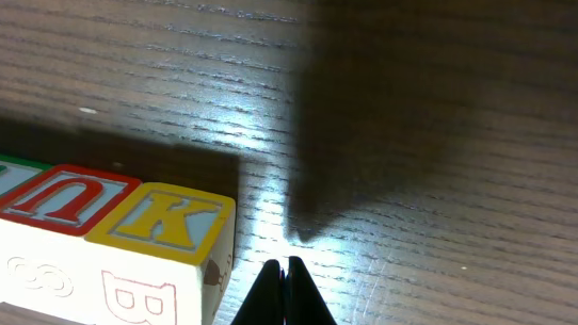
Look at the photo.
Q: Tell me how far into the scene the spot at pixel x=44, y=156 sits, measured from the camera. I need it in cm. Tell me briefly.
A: 10.8cm from the camera.
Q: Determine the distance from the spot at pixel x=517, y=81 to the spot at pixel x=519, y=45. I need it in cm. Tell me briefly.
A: Roughly 0.8cm in a straight line.
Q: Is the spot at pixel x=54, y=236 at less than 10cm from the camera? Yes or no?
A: yes
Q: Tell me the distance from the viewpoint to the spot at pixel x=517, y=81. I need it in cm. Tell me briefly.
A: 7.7cm, roughly.
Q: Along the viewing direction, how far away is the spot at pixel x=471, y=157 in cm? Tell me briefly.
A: 8.6cm, roughly.
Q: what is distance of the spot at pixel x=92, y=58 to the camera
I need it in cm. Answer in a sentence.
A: Its depth is about 9.1cm.
